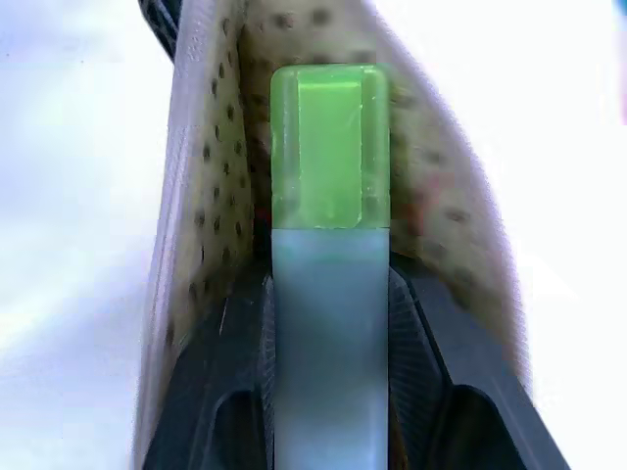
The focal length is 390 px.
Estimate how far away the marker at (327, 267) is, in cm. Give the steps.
True size ≈ 2.4 cm
Edges: (273, 267), (387, 267)
Apparent size = 387 - 273 = 114 px
Depth = focal length * true size / apparent size = 390 * 2.4 / 114 = 8.2 cm
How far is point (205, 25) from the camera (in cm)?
7.6
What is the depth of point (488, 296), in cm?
7.4
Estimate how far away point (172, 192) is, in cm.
6.8
